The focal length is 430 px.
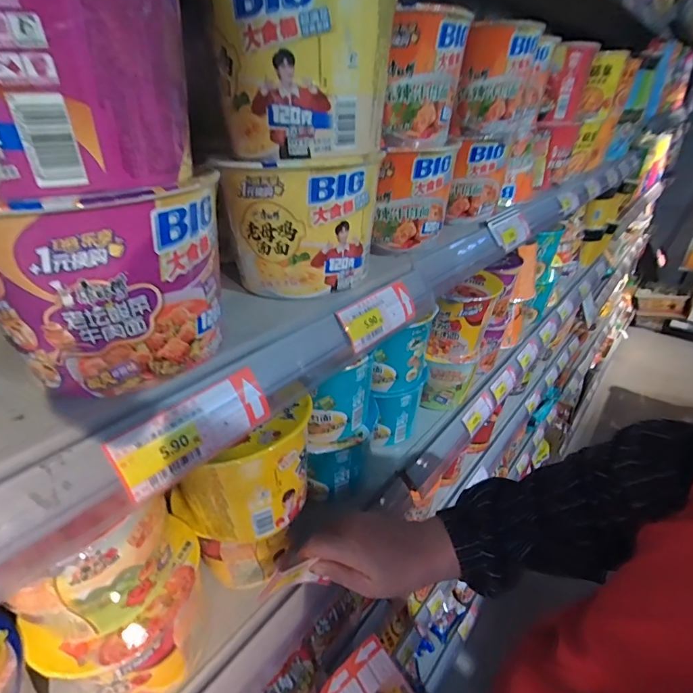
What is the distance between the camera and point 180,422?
0.242 meters

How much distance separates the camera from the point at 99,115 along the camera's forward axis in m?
0.174

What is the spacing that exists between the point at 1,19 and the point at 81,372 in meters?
0.152

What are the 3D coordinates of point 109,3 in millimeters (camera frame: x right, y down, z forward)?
(-91, -132, 164)

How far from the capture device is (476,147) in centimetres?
50.5

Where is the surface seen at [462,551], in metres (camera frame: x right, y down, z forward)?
(0.110, 0.194, 0.405)

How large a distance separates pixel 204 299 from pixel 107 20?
132 millimetres

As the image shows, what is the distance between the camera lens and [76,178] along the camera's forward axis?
0.180m

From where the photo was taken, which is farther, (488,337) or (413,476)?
(488,337)

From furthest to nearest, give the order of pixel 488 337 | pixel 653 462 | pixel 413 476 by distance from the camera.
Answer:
pixel 488 337 > pixel 413 476 > pixel 653 462

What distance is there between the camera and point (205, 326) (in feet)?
0.857

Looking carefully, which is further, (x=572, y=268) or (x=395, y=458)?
(x=572, y=268)

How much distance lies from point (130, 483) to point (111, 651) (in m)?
0.178

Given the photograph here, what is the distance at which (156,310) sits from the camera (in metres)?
0.227

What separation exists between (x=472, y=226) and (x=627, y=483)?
340mm

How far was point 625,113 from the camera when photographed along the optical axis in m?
0.967

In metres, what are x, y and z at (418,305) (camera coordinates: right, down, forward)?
(0.070, -0.039, 0.414)

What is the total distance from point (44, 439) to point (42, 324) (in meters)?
0.058

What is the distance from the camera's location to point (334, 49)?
10.44 inches

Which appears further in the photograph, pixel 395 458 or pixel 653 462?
pixel 395 458

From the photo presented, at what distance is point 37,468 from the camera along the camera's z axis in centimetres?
20.0

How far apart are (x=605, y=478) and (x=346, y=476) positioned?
0.269 metres

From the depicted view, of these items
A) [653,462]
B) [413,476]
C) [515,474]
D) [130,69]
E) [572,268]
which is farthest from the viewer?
[515,474]
